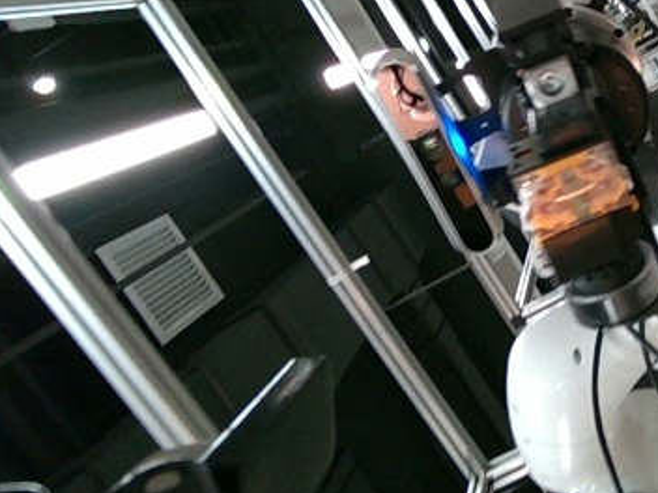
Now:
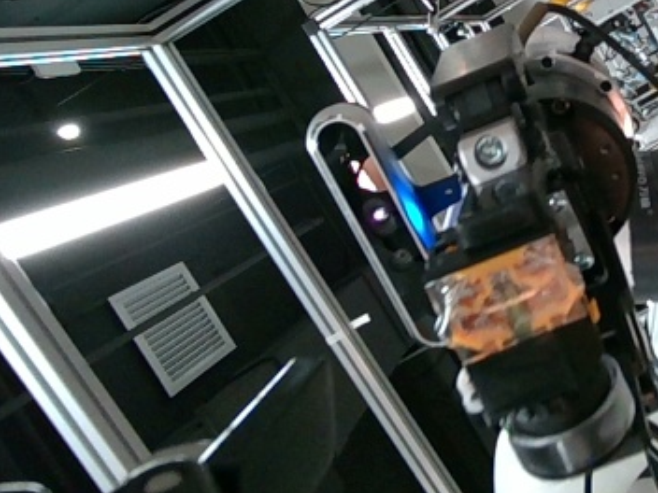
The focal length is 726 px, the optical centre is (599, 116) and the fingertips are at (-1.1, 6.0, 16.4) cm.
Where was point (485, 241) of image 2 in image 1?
[555, 148]
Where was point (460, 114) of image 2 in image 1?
[523, 54]
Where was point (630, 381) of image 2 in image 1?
out of view
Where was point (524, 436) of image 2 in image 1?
[580, 295]
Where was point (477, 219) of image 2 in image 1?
[546, 132]
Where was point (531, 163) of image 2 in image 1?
[583, 91]
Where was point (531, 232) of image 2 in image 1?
[591, 140]
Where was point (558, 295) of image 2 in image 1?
[610, 188]
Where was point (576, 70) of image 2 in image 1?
[592, 18]
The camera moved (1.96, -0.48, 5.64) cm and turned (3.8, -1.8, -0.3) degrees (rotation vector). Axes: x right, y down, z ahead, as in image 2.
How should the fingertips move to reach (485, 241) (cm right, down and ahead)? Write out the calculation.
In image 1: (555, 148)
Lens distortion: small
With the camera's turn undone = (555, 148) rotated by (-3.8, 1.8, 0.3) degrees = (577, 196)
Parallax in x = 577 - 485 = 92 px
Pixels from centre = 577 - 599 = -22 px
Depth = (focal length × move right - pixels from centre × move ahead) / parallax = (726 × 1.96 - (-22) × 5.64) / 92 = (1422.96 - (-124.08)) / 92 = 1547.04 / 92 = 16.8 cm
Right of the camera = (x - centre x) × depth / focal length = (485 - 599) × 16.8 / 726 = -2.6 cm
Down from the camera = (y - centre y) × depth / focal length = (241 - 116) × 16.8 / 726 = 2.9 cm
From the fingertips = (right, down, depth) - fingertips = (-2.6, 2.9, 16.8) - (-1.1, 6.0, 16.4) = (-1.5, -3.1, 0.4) cm
Would the fingertips close on that exact spot? no
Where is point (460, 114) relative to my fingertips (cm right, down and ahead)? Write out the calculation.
In image 1: (523, 54)
Lens distortion: small
With the camera's turn undone = (523, 54) rotated by (-3.8, 1.8, 0.3) degrees = (546, 102)
Parallax in x = 546 - 460 = 86 px
Pixels from centre = 546 - 599 = -53 px
Depth = (focal length × move right - pixels from centre × move ahead) / parallax = (726 × 1.96 - (-53) × 5.64) / 86 = (1422.96 - (-298.92)) / 86 = 1721.88 / 86 = 20.0 cm
Right of the camera = (x - centre x) × depth / focal length = (460 - 599) × 20.0 / 726 = -3.8 cm
Down from the camera = (y - centre y) × depth / focal length = (114 - 116) × 20.0 / 726 = -0.1 cm
From the fingertips = (right, down, depth) - fingertips = (-3.8, -0.1, 20.0) - (-1.1, 6.0, 16.4) = (-2.7, -6.1, 3.6) cm
Would the fingertips close on that exact spot? no
